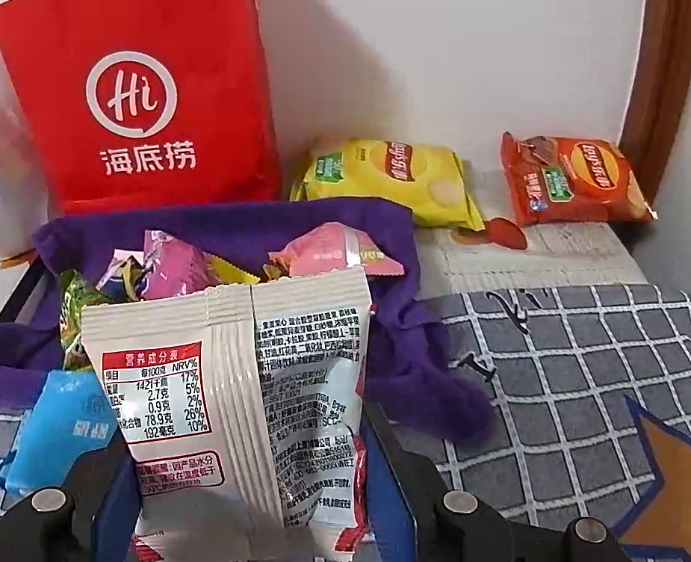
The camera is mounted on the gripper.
spatial distance the checked grey cover located at column 545, row 385 to the point at column 325, row 403 ... 26 cm
the white snack pouch located at column 239, row 407 camera distance ... 9 cm
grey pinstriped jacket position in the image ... not in the image
